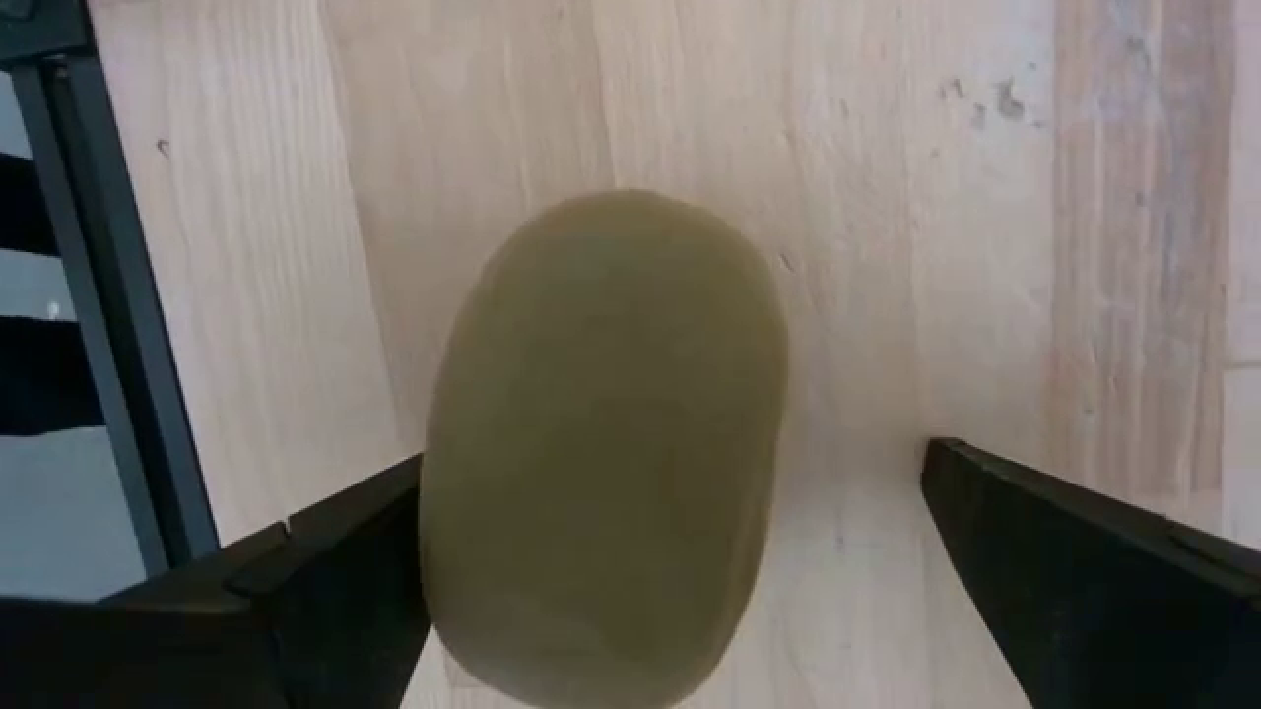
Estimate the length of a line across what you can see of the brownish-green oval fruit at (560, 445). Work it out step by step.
Real size ≈ 4.6 cm
Opposite edges: (429, 428), (774, 474)
Size in the image = √((774 - 429)² + (474 - 428)²) = 348 px
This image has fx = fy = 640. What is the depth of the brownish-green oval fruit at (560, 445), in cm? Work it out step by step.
Depth = focal length × real size / size in the image = 640 × 4.6 / 348 = 8.5 cm
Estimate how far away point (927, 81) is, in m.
0.09
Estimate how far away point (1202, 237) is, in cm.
9.4
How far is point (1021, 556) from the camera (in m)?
0.08
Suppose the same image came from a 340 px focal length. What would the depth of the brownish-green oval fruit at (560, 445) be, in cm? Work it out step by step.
Depth = focal length × real size / size in the image = 340 × 4.6 / 348 = 4.5 cm
